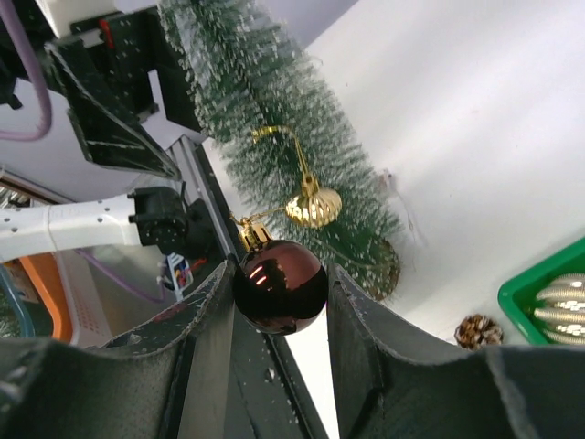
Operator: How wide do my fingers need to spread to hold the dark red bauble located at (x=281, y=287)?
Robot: ~3.5 centimetres
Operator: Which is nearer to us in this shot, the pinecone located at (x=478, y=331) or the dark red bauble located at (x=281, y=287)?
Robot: The dark red bauble
